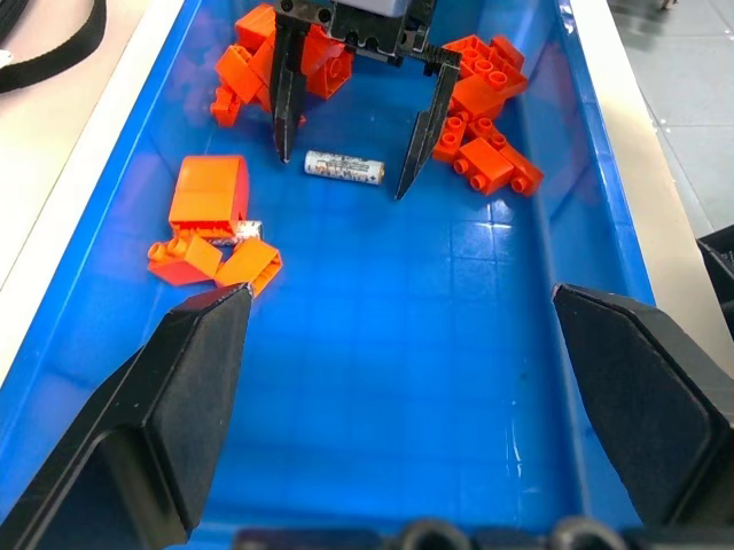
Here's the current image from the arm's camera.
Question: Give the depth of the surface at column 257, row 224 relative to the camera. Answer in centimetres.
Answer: 23.2 cm

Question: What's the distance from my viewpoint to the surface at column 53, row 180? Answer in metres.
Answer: 0.271 m

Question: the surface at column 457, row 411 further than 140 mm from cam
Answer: yes

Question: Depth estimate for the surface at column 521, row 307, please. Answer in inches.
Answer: 8.9 in

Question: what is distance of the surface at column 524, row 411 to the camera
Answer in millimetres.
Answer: 200 mm

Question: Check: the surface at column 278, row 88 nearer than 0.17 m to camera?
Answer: no

